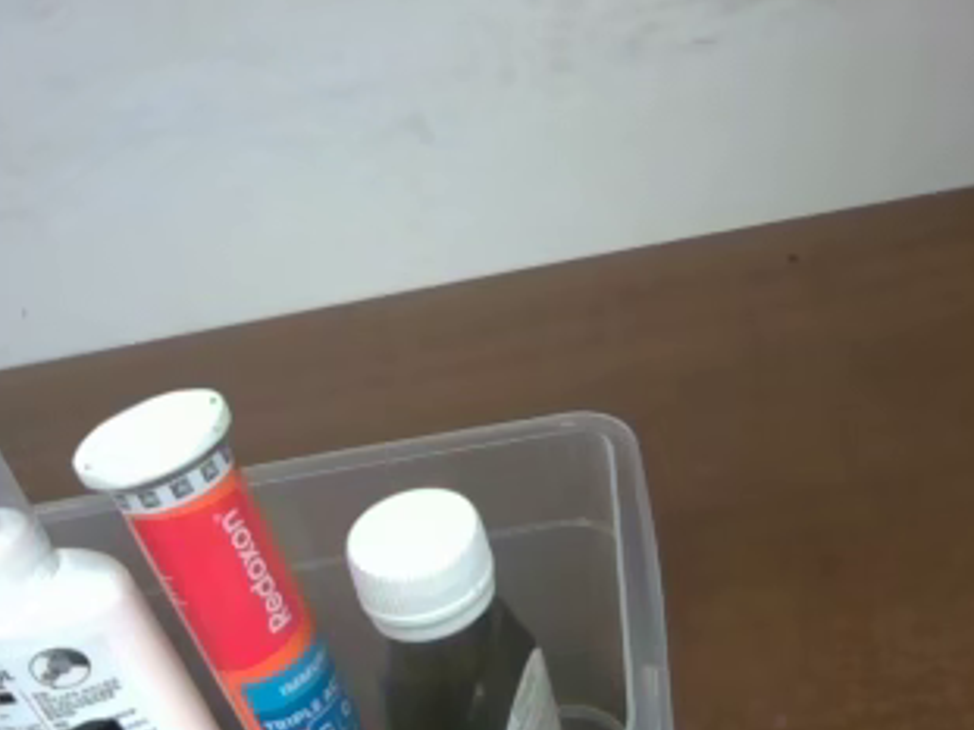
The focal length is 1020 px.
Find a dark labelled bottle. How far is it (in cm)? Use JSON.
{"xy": [471, 709], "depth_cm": 22.9}
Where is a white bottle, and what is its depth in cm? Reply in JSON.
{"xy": [26, 637], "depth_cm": 24.7}
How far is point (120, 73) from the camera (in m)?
0.555
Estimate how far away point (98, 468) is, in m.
0.222
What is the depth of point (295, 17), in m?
0.546
